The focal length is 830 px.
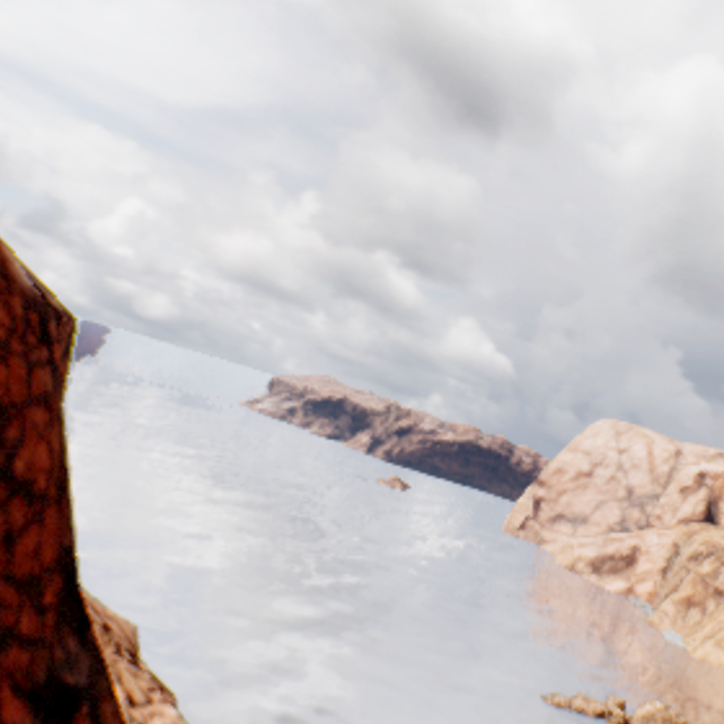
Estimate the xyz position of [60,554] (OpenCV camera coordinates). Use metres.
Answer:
(-2.34, 1.54, 7.30)

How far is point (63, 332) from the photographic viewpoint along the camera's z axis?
9811mm

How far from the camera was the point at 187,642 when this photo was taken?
64.4 meters

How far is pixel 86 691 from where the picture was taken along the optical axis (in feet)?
23.7

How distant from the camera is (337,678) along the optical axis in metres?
64.8

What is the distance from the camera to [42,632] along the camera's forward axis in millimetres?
6747

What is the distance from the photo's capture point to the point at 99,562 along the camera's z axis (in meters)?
77.3

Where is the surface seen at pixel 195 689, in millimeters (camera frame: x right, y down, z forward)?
(-9997, 20893, 57010)

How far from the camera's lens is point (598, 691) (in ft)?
256

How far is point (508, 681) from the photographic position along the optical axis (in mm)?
74233

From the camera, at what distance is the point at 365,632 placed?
77487 mm

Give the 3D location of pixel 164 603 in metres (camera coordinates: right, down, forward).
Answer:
(-14.99, 19.23, 71.26)
